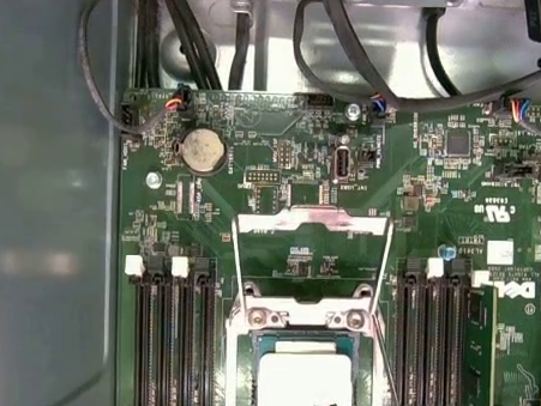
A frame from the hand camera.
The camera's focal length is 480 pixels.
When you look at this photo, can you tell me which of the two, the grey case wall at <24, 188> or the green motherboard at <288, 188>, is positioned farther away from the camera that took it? I think the green motherboard.
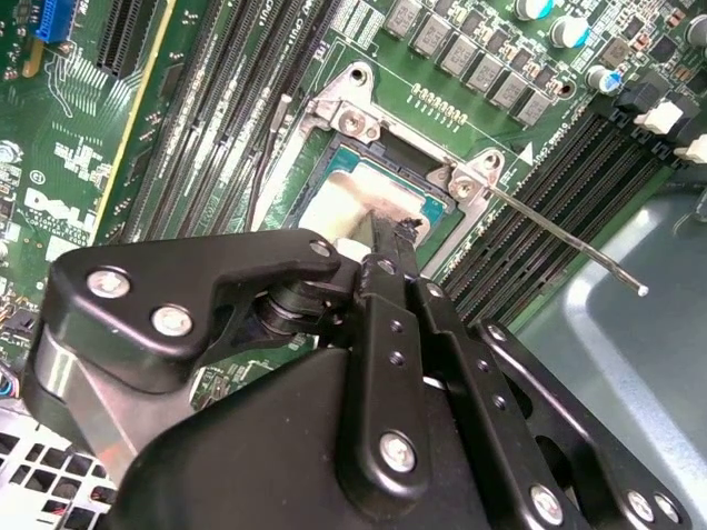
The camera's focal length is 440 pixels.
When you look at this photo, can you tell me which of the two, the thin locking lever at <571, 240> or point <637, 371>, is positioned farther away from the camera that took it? I think point <637, 371>.
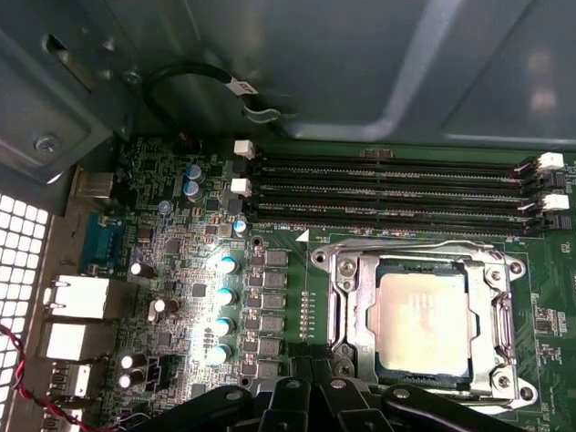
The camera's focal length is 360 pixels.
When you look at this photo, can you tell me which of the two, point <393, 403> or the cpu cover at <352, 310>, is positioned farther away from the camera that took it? I think the cpu cover at <352, 310>.
